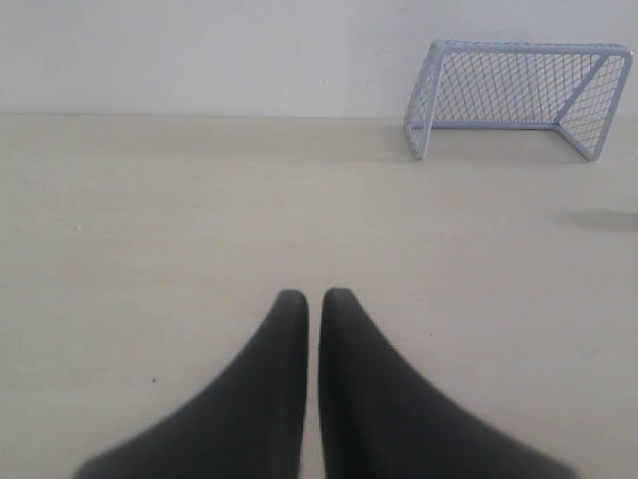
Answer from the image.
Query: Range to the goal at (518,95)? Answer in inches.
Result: 27.0
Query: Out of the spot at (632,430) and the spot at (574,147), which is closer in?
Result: spot at (632,430)
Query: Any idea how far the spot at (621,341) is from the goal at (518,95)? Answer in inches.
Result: 15.1
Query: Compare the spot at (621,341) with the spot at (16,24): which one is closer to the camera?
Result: spot at (621,341)
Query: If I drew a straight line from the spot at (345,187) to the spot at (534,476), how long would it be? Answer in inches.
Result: 20.2
